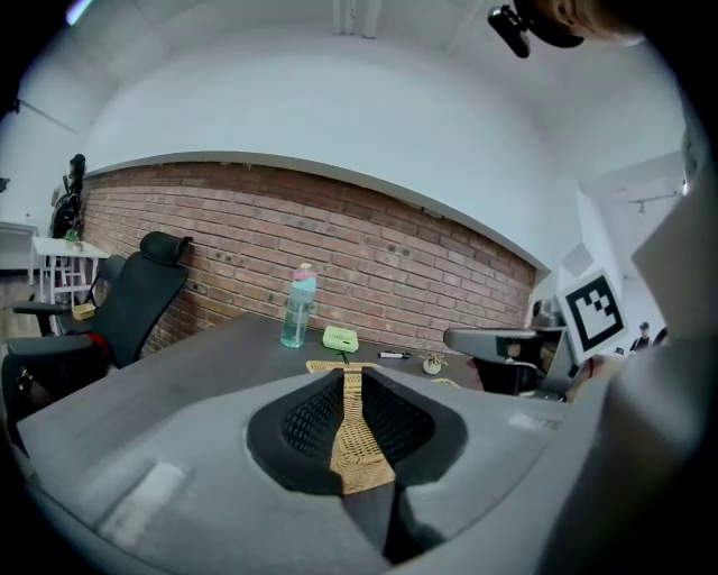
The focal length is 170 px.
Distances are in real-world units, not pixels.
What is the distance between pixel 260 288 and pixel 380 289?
0.551 meters

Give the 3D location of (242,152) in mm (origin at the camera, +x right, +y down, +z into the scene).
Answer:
(-493, -577, 532)

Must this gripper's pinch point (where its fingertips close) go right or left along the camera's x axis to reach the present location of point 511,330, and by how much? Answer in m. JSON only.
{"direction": "right", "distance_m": 0.145}

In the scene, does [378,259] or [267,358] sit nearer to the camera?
[267,358]

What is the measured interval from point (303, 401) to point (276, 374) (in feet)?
1.234

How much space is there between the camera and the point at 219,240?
0.670 m

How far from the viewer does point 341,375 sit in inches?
3.88

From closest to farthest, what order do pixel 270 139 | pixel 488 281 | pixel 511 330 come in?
pixel 511 330, pixel 270 139, pixel 488 281

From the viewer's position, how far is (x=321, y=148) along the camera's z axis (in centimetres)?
57.0

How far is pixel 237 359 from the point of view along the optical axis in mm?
354

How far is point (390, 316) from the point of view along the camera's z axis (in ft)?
2.582

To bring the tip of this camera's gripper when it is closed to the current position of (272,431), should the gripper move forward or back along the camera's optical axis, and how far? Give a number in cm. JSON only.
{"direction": "back", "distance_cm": 6.6}

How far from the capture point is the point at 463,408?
55 mm

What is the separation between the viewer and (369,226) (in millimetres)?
750

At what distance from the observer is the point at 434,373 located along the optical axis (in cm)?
55.3

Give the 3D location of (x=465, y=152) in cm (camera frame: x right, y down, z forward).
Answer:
(54.8, -68.0, 63.9)

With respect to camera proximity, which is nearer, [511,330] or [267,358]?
[511,330]

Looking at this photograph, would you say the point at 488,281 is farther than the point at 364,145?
Yes

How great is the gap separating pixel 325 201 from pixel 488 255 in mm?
937

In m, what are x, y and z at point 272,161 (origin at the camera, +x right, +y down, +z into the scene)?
(-0.370, -0.543, 0.592)

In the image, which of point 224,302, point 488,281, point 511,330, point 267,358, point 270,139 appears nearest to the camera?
point 511,330

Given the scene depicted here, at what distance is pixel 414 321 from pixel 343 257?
1.514 ft

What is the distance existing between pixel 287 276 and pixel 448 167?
0.892m

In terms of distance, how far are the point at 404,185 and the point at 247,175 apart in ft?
2.462

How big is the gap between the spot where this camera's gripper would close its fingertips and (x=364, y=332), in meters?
0.688

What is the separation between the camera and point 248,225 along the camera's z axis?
26.99 inches

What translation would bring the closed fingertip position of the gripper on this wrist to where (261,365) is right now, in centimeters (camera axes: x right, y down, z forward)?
(-25.0, 15.0, 26.3)
